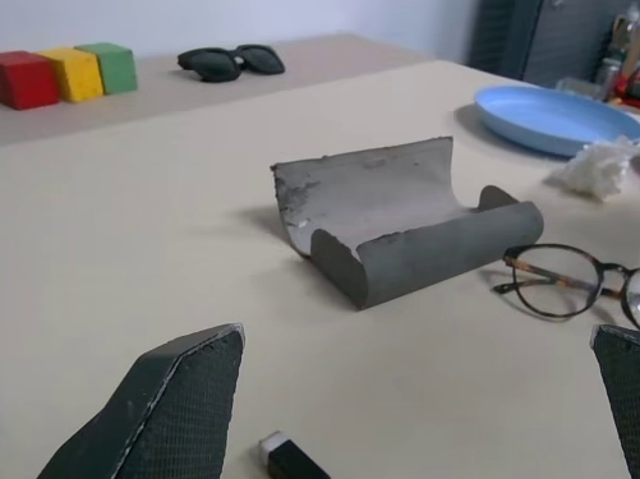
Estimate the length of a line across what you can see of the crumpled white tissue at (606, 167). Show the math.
Physical size ≈ 4.7 cm
Edges: (576, 153), (625, 177)
Apparent size = sqrt((625 - 576)^2 + (177 - 153)^2) = 55 px
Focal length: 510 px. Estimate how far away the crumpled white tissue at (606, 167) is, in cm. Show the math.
Distance = focal length * physical size / apparent size = 510 * 4.7 / 55 = 43.6 cm
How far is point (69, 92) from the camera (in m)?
0.491
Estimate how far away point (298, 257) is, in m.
0.313
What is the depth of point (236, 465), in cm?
19.0
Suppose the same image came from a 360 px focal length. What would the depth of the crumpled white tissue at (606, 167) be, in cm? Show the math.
Distance = focal length * physical size / apparent size = 360 * 4.7 / 55 = 30.8 cm
